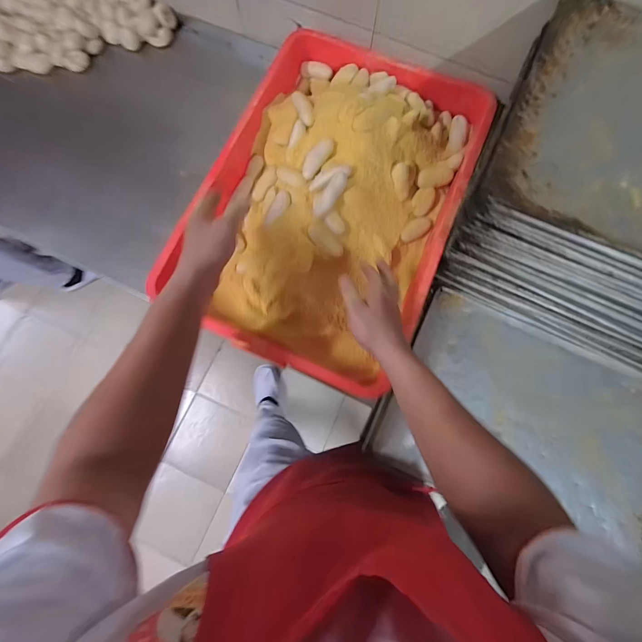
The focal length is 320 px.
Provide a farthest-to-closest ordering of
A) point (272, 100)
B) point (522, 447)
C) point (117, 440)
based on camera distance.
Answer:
point (272, 100), point (522, 447), point (117, 440)

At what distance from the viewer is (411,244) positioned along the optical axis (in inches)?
24.24

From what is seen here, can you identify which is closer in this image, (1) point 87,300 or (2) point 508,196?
(2) point 508,196

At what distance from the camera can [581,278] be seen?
1.404ft

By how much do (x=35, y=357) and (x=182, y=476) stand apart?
3.016ft

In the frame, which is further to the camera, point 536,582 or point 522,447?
point 522,447

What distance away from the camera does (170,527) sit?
4.215ft

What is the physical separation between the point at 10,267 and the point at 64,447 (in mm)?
1509

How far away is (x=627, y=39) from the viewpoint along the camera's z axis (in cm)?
42.2

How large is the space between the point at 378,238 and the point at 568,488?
53.5 cm

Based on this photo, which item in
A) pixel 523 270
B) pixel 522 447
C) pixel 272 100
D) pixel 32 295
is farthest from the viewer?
pixel 32 295

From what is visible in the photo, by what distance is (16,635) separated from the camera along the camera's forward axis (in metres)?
0.151

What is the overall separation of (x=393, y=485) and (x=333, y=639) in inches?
9.65

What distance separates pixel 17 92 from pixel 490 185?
1.044 metres

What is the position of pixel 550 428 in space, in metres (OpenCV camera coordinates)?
(0.404, 0.189, 0.556)

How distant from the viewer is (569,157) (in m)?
0.396

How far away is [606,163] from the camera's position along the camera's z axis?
39.5 cm

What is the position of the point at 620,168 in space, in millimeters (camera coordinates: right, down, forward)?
(370, -188, 391)

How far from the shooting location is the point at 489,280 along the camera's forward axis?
0.532 meters

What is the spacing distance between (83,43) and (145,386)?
35.41 inches

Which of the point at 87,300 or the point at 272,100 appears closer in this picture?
the point at 272,100

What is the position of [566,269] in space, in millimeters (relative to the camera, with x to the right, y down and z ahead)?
(332, -70, 428)

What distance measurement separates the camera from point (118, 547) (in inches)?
8.53
